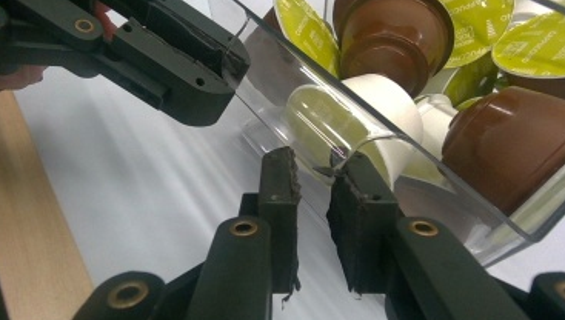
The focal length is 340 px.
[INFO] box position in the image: (496, 225)
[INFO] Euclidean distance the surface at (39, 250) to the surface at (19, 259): 0.010 meters
